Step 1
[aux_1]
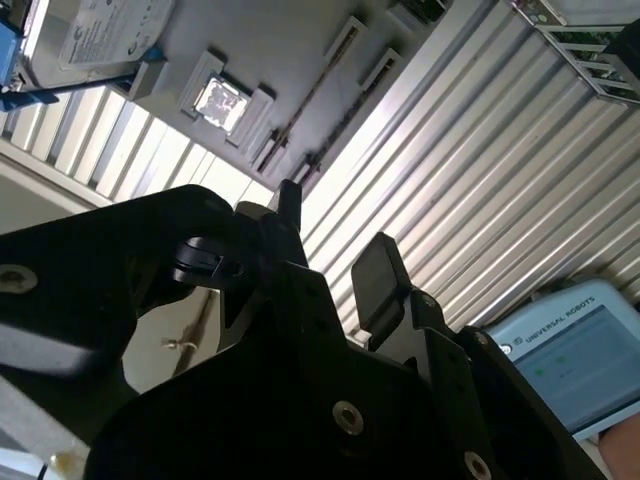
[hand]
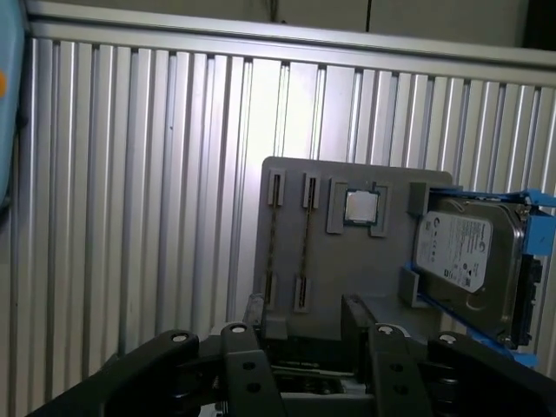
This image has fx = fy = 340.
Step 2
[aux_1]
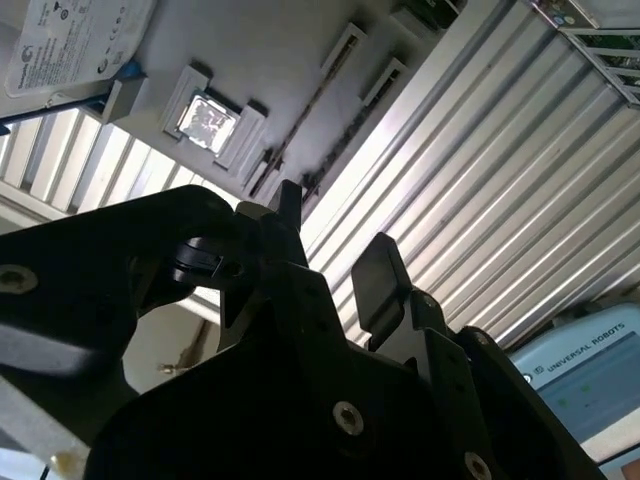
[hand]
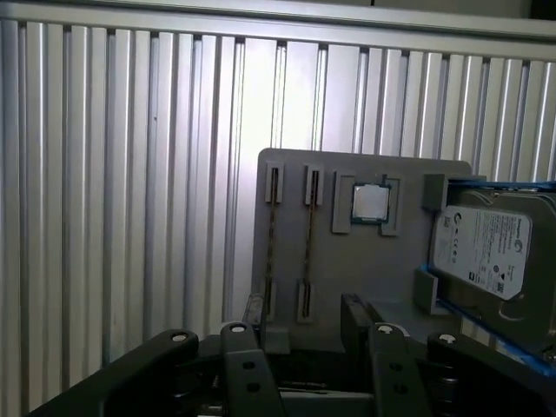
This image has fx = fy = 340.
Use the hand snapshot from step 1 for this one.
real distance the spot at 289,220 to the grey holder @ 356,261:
3 in
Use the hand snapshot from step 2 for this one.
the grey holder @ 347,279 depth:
13 in
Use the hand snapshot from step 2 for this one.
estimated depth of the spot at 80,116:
13 in
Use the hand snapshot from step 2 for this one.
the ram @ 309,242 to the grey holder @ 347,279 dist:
2 in
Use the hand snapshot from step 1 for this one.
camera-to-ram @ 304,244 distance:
14 in
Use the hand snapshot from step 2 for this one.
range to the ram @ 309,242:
13 in
